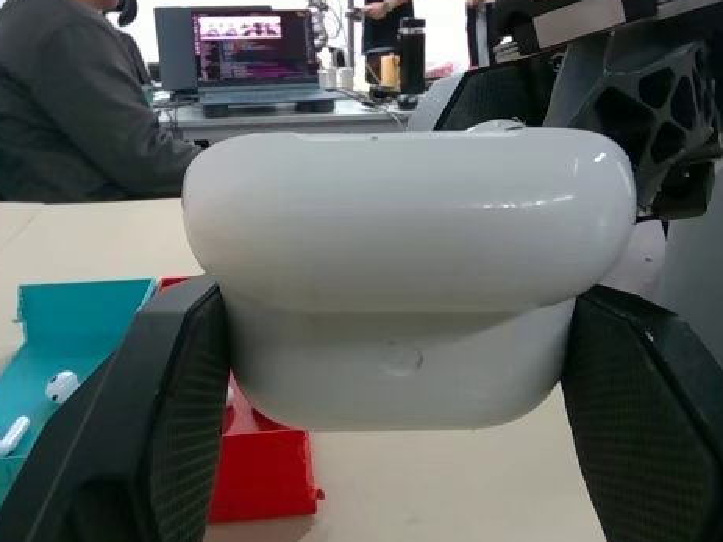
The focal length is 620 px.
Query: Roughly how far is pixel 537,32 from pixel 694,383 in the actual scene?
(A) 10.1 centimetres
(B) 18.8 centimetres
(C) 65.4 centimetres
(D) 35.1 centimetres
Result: (A) 10.1 centimetres
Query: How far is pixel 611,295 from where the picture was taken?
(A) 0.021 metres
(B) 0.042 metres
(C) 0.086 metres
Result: (C) 0.086 metres
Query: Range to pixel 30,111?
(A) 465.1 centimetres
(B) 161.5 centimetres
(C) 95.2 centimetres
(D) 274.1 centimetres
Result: (C) 95.2 centimetres
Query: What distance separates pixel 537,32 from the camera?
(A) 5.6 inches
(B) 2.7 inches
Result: (A) 5.6 inches
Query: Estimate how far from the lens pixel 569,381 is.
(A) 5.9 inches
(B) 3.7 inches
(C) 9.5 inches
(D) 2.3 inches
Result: (B) 3.7 inches
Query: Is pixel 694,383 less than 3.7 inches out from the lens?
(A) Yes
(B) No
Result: (A) Yes
